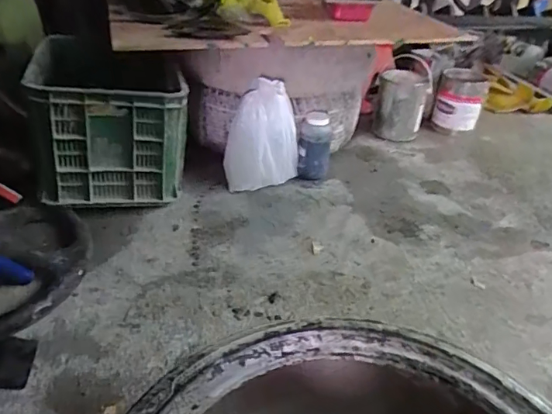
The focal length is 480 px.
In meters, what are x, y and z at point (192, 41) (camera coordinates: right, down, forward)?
(-0.227, -0.451, 1.301)

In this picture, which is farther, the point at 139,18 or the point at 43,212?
the point at 139,18

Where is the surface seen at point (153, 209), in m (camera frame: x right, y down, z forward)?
(-0.339, 0.008, 1.328)

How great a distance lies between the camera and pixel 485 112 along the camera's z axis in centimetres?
205.7

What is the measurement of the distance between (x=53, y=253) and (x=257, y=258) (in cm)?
45.9

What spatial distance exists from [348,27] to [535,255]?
0.837 meters

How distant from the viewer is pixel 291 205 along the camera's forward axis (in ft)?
4.516

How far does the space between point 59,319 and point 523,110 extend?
1.959 m

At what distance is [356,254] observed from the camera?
1162 millimetres

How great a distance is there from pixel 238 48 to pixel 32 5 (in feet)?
3.223

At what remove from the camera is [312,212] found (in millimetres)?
1308

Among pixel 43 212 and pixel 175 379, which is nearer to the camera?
pixel 175 379

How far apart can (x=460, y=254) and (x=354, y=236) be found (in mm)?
265

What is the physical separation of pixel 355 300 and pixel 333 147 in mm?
616

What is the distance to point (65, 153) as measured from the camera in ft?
3.934

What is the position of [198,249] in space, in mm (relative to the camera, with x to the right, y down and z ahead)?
(-190, 104, 1176)

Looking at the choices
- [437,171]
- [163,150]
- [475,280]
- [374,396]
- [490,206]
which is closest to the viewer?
[374,396]

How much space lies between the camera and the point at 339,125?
159.5 cm

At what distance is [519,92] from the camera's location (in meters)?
2.041

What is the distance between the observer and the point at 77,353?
887 mm

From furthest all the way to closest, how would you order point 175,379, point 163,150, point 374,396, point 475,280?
point 163,150
point 475,280
point 374,396
point 175,379

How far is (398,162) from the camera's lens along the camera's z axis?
1.657 metres

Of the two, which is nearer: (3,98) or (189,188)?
(189,188)
